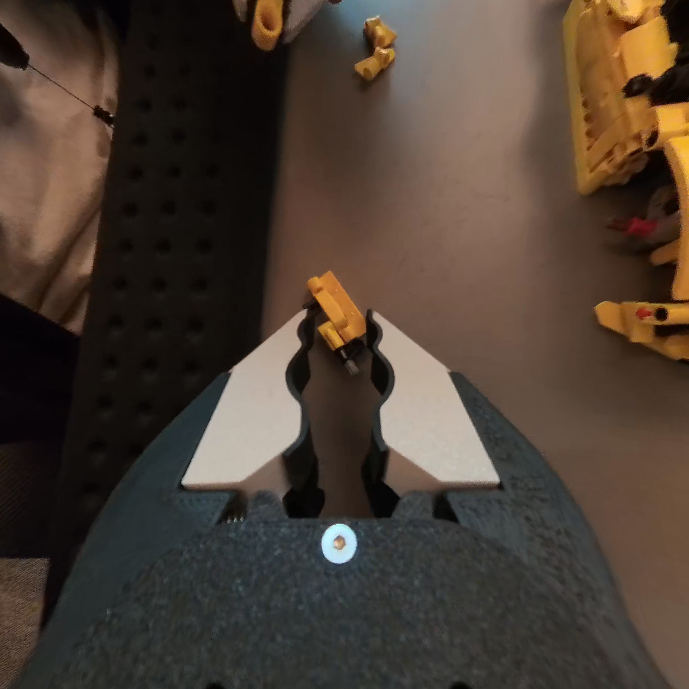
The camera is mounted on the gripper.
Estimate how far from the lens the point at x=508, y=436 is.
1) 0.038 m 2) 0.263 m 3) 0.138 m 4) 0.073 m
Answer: 4) 0.073 m
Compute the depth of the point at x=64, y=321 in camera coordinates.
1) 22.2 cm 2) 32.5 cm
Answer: 1) 22.2 cm
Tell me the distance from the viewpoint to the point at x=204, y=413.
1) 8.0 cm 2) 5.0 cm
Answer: 1) 8.0 cm
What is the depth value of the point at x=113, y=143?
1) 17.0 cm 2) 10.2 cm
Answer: 1) 17.0 cm
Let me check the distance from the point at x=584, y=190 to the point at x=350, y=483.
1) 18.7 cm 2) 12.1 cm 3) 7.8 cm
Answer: 1) 18.7 cm
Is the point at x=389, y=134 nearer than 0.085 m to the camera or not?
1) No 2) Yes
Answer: 1) No
